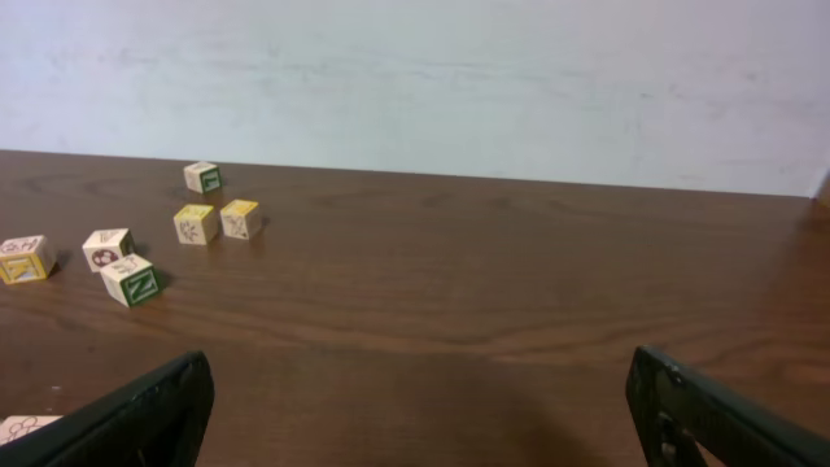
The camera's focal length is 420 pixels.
Relative to the end effector, the G-topped block seen at (27, 253) falls on the left.
The remaining forward travel before the fingers are even with the G-topped block seen at (27, 253) is 249 mm.
